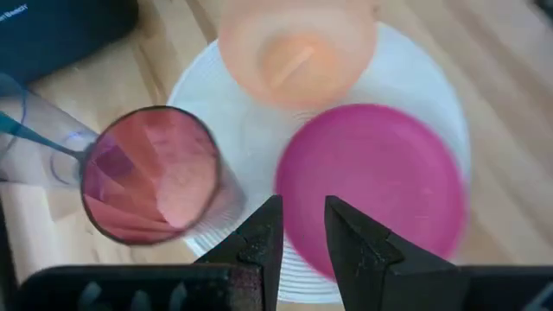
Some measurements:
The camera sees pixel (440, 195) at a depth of 30.7 cm.
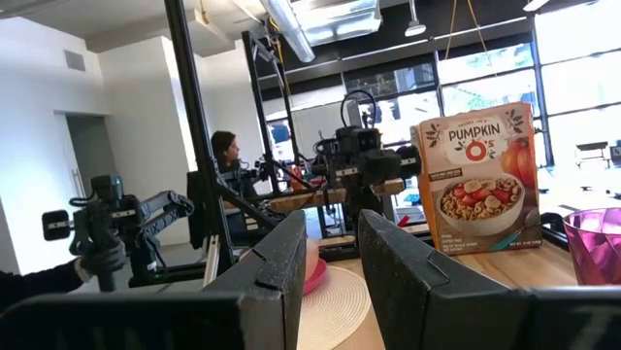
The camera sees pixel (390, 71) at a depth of 493.2 cm.
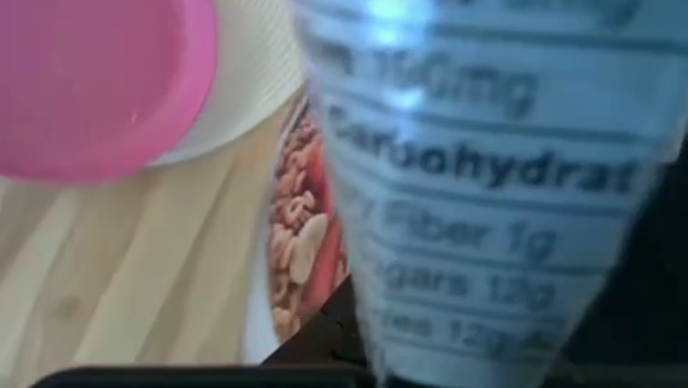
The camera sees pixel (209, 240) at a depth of 39.1 cm.
